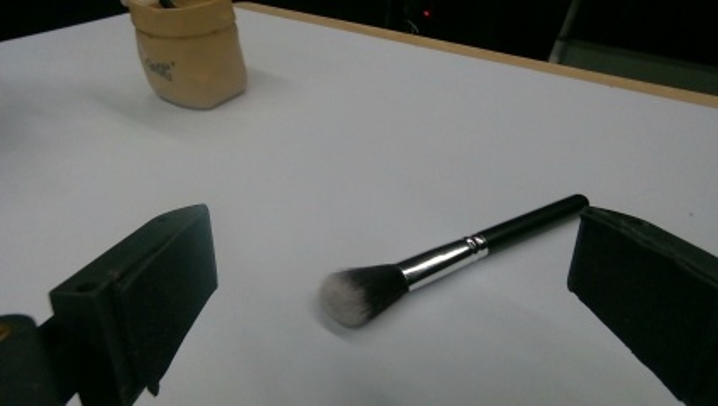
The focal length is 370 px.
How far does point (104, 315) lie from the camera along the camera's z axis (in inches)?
2.16

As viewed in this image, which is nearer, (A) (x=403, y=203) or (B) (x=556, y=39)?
(A) (x=403, y=203)

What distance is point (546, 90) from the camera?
32.7cm

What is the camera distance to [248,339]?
0.492ft

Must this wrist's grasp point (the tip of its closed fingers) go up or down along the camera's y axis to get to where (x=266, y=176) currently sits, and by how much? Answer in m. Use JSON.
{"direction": "up", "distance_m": 0.026}

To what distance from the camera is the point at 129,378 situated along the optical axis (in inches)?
2.36

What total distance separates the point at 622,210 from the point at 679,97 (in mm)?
261

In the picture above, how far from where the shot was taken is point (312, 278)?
172mm

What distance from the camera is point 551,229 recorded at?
0.195 meters

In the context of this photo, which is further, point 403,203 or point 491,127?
point 491,127

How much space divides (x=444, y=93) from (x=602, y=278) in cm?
26.8

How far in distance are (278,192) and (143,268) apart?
160 mm

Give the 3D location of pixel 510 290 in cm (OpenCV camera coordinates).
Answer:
(7.0, 3.9, 16.7)

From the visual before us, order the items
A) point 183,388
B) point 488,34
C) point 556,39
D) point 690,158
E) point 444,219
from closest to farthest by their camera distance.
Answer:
point 183,388 < point 444,219 < point 690,158 < point 556,39 < point 488,34

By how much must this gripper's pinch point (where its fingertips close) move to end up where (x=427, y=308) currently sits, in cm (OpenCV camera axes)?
(2.1, 3.7, 4.7)

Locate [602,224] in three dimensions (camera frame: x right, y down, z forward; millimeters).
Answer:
(53, 4, 79)

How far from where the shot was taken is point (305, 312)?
159mm

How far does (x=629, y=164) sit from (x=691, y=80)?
1.457m

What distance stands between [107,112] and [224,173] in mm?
144

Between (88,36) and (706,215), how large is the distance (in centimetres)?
60.1

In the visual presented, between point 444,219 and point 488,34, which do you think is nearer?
point 444,219

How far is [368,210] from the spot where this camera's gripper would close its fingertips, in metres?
0.096

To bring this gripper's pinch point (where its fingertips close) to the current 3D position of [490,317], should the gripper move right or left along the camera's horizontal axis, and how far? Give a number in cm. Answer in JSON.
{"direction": "right", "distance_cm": 4.8}

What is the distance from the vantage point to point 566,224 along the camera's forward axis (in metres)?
0.198

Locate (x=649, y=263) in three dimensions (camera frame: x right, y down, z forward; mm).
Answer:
(55, 11, 69)

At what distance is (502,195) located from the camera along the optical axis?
0.712 feet

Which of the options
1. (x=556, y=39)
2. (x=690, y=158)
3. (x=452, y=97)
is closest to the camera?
(x=690, y=158)
